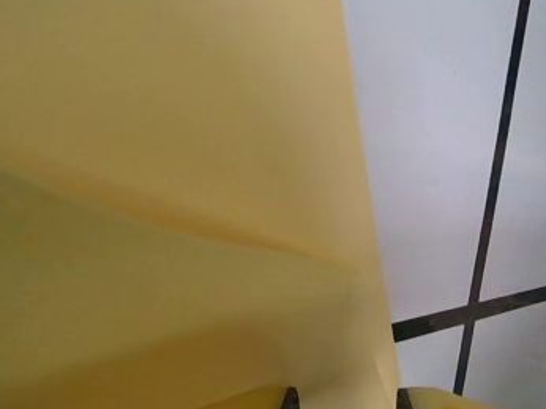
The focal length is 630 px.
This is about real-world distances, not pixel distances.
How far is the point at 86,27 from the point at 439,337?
8.7 centimetres

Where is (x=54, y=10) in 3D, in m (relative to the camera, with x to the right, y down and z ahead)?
(-0.021, -0.019, 0.063)

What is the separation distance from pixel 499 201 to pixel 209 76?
2.91 inches

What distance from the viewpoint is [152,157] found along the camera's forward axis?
0.239 feet

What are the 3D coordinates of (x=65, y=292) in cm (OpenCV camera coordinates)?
(-2.2, 0.9, 7.0)

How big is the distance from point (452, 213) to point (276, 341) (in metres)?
0.044

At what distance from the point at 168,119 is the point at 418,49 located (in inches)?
1.82

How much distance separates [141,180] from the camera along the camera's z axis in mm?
73

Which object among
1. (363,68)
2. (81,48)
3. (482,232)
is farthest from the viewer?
(482,232)

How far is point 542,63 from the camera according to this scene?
0.403 ft

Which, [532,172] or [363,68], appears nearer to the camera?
[363,68]

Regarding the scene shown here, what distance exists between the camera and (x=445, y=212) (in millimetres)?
112

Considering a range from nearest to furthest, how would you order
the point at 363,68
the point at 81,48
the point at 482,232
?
the point at 81,48, the point at 363,68, the point at 482,232

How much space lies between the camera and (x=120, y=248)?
0.238ft

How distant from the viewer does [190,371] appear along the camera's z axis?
0.268 feet

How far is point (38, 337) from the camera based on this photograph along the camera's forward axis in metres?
0.069

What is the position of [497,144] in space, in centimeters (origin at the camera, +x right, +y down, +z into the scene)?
(4.4, -1.2, 11.9)

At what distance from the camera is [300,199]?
8.8 centimetres

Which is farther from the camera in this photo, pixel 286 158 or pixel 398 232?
pixel 398 232

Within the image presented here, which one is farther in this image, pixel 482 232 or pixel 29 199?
pixel 482 232

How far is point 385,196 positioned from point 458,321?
38mm

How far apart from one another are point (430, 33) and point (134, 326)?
0.064 metres

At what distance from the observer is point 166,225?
7.6cm
